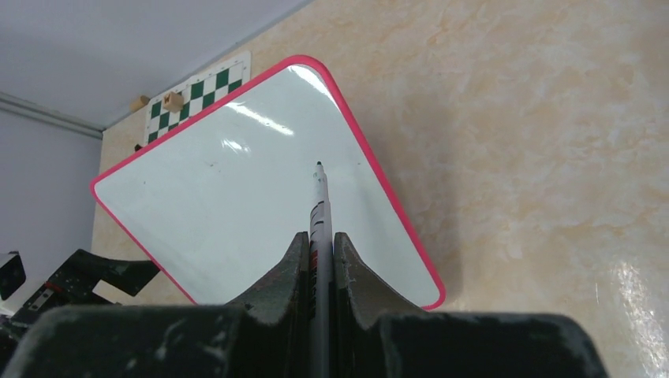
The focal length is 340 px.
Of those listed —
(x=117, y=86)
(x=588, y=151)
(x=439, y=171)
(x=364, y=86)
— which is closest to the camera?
(x=588, y=151)

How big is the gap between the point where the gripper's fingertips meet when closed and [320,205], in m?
0.02

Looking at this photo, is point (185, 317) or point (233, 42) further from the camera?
point (233, 42)

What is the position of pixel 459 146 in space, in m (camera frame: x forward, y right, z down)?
(0.398, 0.146, -0.052)

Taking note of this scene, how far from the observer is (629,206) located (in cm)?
30.5

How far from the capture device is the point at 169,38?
65.4 cm

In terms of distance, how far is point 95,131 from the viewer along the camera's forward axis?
92.5 centimetres

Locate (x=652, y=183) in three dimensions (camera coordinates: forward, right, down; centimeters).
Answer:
(30.0, 28.3, -0.7)

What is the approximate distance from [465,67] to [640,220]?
0.783 ft

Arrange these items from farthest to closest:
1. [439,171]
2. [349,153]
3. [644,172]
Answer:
[439,171]
[644,172]
[349,153]

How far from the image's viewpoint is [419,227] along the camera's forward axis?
0.40 metres

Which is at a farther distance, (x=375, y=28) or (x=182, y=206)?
(x=375, y=28)

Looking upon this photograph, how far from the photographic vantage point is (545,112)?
1.173 feet

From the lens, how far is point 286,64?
25.2cm

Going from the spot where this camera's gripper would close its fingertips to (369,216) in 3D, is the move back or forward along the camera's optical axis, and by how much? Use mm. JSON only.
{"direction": "forward", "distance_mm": 161}

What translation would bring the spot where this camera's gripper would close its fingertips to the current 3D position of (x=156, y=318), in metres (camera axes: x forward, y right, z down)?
(-0.117, -0.013, -0.008)

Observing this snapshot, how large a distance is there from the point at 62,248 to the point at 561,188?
100.7 cm

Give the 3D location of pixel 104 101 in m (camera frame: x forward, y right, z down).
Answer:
(0.821, -0.561, -0.220)

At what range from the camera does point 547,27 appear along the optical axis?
1.223ft

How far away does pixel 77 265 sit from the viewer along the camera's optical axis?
1.460 feet

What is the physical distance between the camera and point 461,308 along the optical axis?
1.189 ft

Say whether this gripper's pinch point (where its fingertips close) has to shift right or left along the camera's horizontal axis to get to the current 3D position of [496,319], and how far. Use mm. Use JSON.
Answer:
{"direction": "right", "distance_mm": 20}

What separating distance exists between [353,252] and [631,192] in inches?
12.95

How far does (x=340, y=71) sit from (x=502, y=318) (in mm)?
521

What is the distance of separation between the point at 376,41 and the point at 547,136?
26.7 cm

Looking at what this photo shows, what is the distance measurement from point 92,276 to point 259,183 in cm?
30.5

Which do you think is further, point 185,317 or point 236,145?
point 236,145
